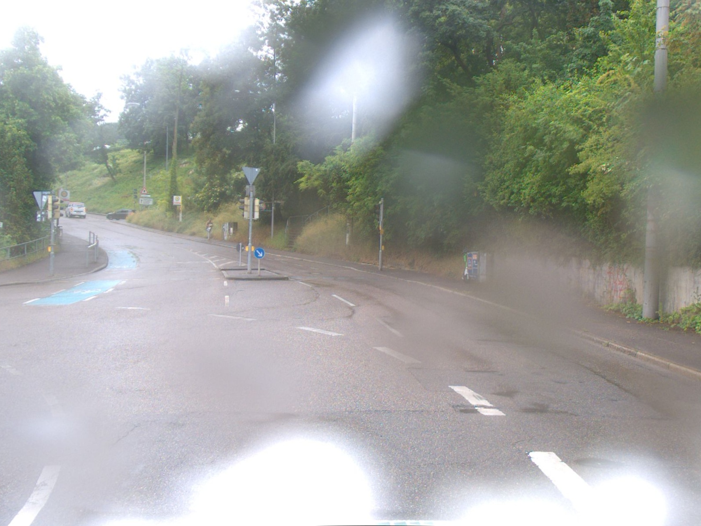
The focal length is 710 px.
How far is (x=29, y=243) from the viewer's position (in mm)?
36630

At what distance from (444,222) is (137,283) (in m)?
13.8

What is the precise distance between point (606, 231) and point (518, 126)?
451 centimetres

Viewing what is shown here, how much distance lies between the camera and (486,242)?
26871mm

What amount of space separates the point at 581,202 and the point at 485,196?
205 inches

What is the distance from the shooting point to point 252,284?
25.4 meters

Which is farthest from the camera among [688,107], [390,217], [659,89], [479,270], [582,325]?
[390,217]

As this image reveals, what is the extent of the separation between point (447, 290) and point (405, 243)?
12381 mm

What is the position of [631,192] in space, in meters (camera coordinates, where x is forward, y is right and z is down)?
(16.02, 6.43, -1.54)

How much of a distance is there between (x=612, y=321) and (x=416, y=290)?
938cm

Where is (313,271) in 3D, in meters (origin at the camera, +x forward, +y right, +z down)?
(33.08, -1.73, 0.40)

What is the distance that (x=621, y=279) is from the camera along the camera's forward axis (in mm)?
17202

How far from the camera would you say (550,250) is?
2165 centimetres

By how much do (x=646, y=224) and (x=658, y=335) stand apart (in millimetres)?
4152

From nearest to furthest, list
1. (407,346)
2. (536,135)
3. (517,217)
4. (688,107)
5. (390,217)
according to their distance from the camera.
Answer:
(407,346)
(688,107)
(536,135)
(517,217)
(390,217)

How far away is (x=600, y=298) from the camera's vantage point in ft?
60.4

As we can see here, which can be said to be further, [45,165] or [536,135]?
[45,165]

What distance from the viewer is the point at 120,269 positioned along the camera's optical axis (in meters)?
32.8

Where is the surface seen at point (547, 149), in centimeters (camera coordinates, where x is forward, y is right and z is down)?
(1963, 552, -303)

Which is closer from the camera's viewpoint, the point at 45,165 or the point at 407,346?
the point at 407,346

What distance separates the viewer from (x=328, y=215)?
5053 centimetres

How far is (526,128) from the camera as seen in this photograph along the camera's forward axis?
19.9 metres

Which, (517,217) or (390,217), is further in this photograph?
(390,217)
